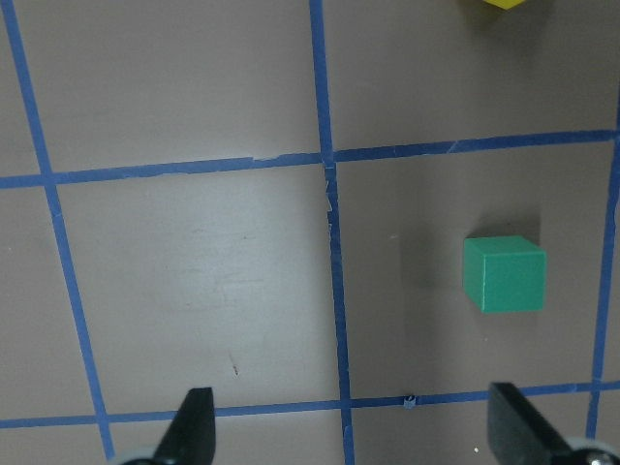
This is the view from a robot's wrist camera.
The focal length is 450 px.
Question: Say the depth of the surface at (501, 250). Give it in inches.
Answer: approximately 14.0 in

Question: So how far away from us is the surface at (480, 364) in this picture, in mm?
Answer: approximately 424 mm

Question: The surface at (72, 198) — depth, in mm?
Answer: approximately 387 mm

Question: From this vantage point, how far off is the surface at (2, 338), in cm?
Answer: approximately 42.2 cm

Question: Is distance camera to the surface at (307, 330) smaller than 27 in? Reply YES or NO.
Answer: YES

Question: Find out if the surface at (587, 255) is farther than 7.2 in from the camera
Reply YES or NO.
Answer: YES

